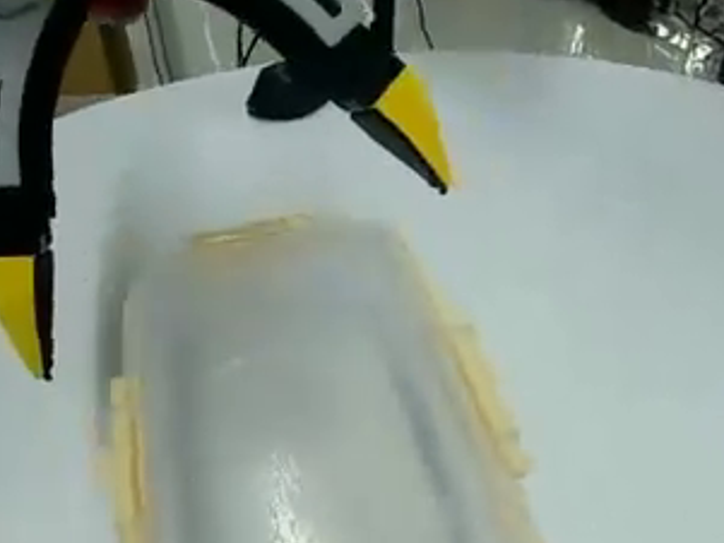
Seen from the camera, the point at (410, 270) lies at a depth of 291 millimeters.
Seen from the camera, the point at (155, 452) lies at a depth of 204 millimeters.
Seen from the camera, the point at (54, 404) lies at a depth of 219 millimeters.
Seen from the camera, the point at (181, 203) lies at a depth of 333 millimeters.
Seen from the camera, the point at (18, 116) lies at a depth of 126 millimeters.
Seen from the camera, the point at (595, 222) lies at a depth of 339 millimeters.
